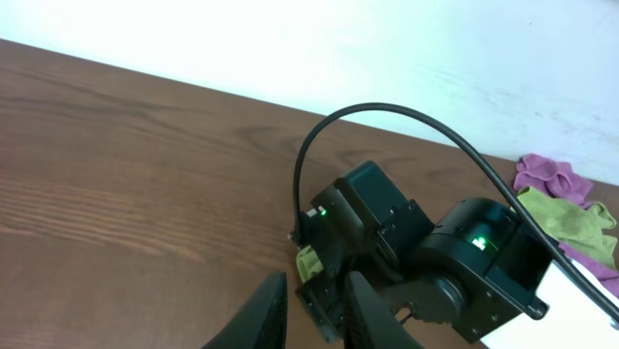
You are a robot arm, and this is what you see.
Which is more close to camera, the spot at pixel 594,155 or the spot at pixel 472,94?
the spot at pixel 472,94
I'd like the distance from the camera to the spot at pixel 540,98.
0.646 m
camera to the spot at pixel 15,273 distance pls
0.390 m
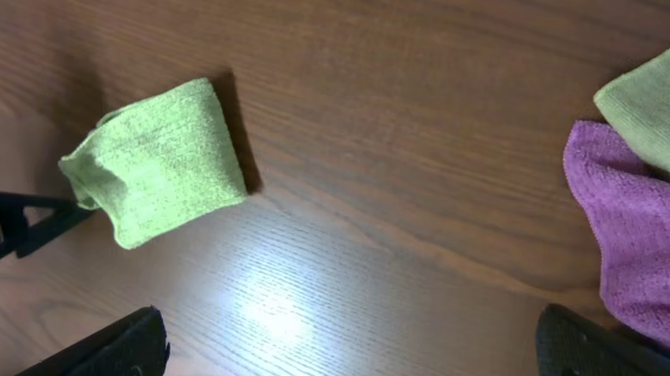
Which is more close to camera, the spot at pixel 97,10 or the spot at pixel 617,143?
the spot at pixel 617,143
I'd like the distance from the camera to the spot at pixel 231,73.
0.374 m
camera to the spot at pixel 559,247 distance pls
0.303 m
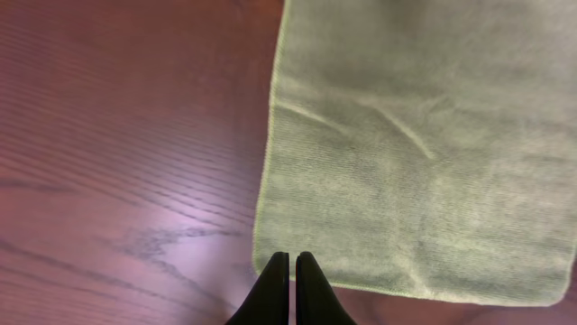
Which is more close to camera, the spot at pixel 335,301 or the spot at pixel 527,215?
the spot at pixel 335,301
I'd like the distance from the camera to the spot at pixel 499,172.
0.261 m
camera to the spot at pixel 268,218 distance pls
0.256 m
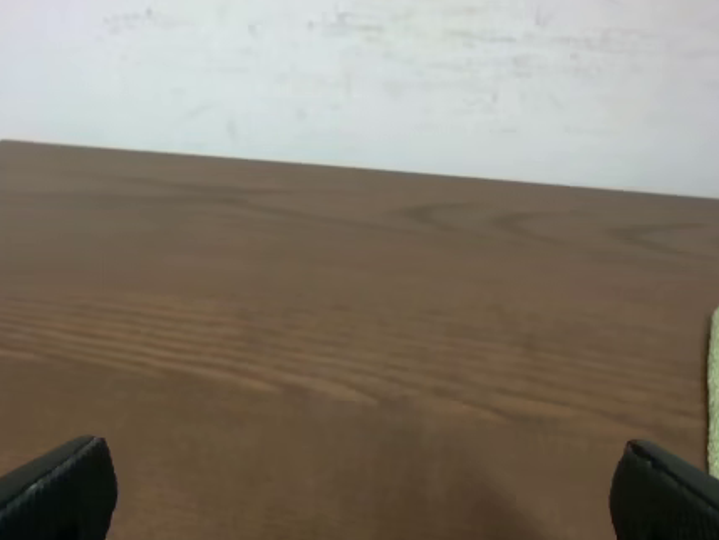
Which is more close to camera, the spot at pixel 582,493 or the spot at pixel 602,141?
the spot at pixel 582,493
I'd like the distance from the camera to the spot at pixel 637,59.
0.552 m
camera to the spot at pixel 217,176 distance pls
0.603 m
